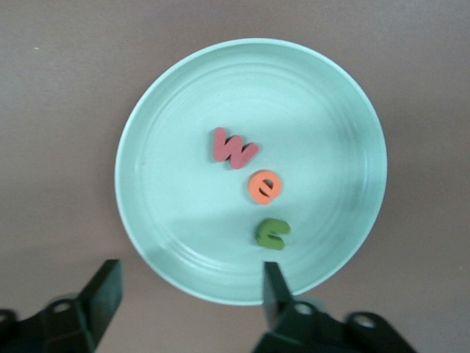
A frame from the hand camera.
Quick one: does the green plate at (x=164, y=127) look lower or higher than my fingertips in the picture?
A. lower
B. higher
B
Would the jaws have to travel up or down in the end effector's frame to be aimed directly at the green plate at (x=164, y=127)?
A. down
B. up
B
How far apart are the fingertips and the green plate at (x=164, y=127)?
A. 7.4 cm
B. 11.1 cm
B
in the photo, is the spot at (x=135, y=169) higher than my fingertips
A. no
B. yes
B
